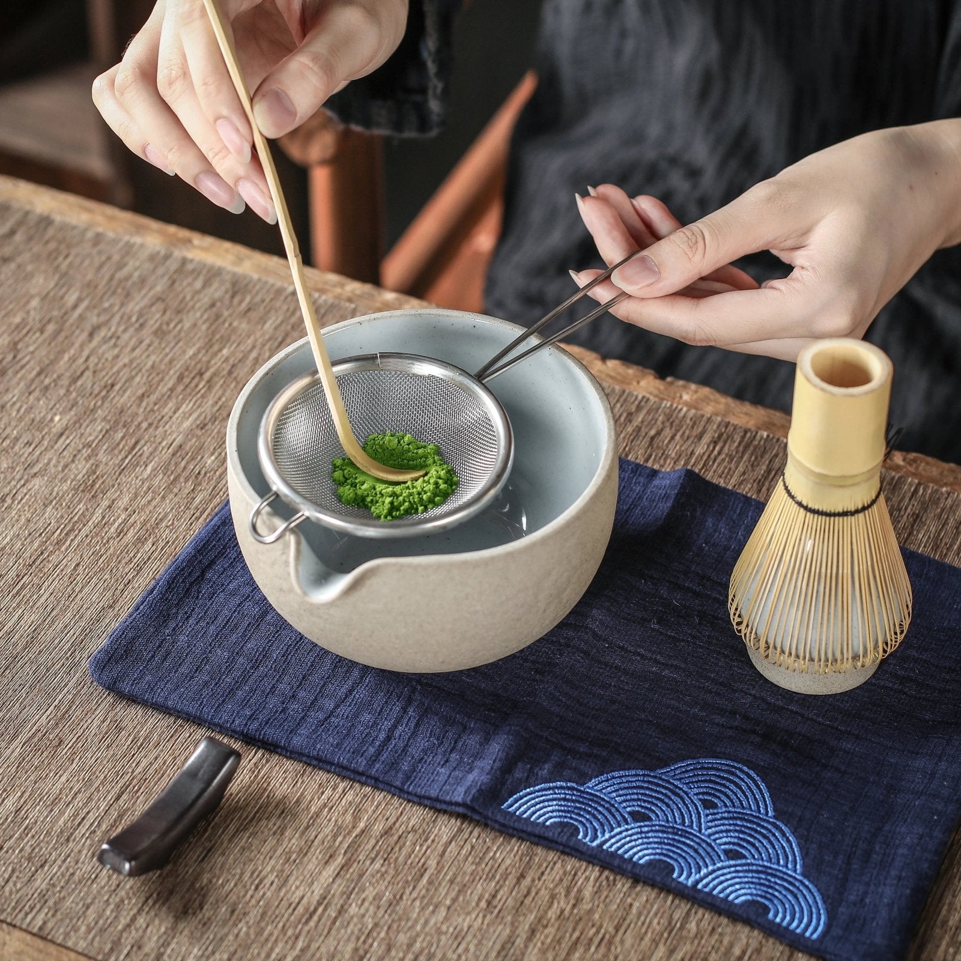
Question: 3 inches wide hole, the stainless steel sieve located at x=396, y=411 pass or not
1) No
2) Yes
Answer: 2)

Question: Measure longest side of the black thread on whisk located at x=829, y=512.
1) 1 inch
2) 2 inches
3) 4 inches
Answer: 1)

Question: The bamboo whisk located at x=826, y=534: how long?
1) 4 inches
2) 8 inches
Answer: 1)

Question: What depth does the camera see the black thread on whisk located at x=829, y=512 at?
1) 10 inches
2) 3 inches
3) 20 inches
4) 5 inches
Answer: 3)

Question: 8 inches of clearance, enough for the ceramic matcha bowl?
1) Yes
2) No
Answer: 1)

